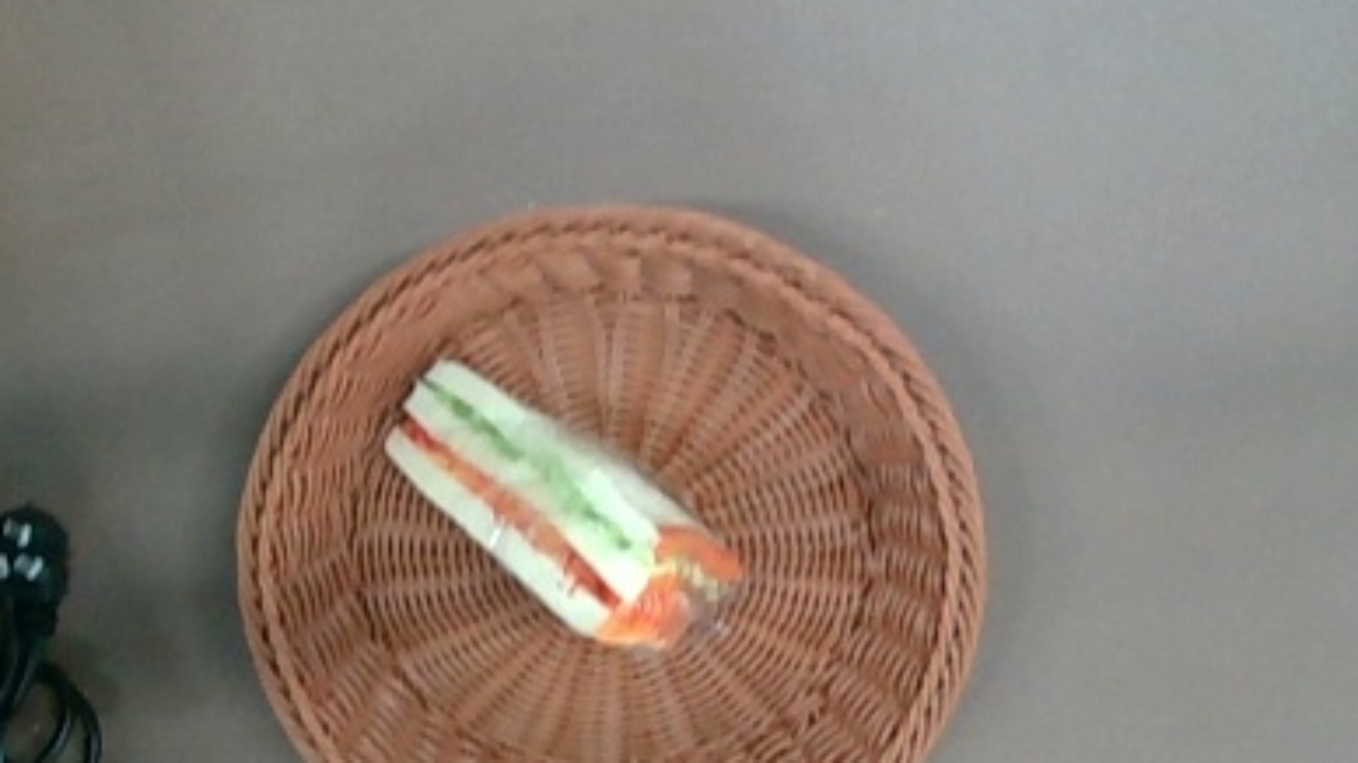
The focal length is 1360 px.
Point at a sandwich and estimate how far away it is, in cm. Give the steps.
Position in the image: (565, 502)
Opposite edges: (502, 564), (603, 452)
Apparent size = sqrt((603 - 502)^2 + (564 - 452)^2) = 151 px
Physical size ≈ 5.4 cm
Distance from the camera = focal length * physical size / apparent size = 1360 * 5.4 / 151 = 48.6 cm
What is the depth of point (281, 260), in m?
0.566
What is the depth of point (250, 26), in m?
0.548
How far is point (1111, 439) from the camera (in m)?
0.576
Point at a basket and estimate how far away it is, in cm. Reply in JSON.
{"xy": [876, 397], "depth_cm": 53.1}
